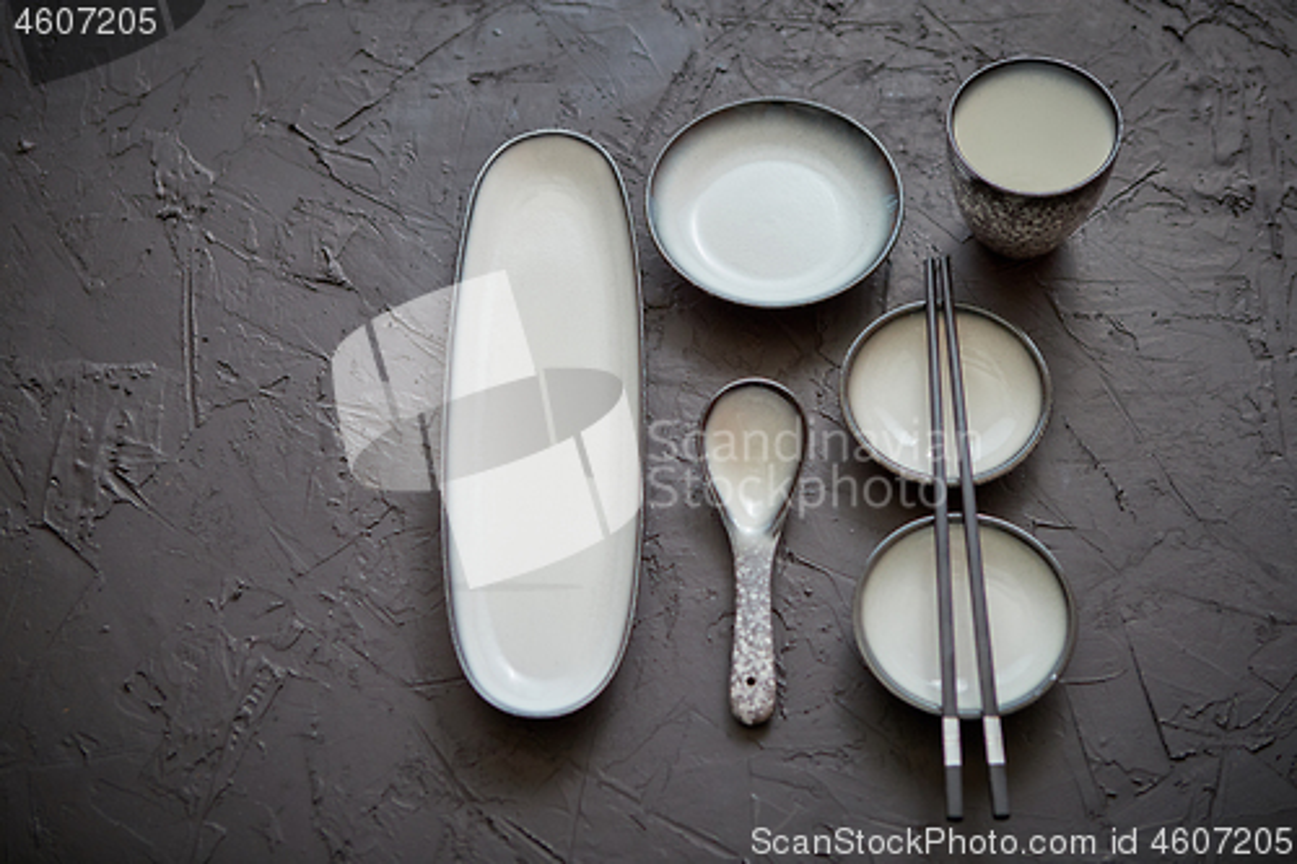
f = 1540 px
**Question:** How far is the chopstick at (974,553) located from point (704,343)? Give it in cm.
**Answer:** About 15.6 centimetres, straight-line.

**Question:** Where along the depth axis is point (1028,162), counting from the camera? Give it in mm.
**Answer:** I'd say 675 millimetres.

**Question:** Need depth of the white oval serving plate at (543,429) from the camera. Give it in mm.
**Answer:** Around 663 millimetres.

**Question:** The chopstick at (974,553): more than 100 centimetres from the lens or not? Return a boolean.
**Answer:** False

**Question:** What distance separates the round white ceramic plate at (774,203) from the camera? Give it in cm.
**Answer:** Around 69.6 centimetres.

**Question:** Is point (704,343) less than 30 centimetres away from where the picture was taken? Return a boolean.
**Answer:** False

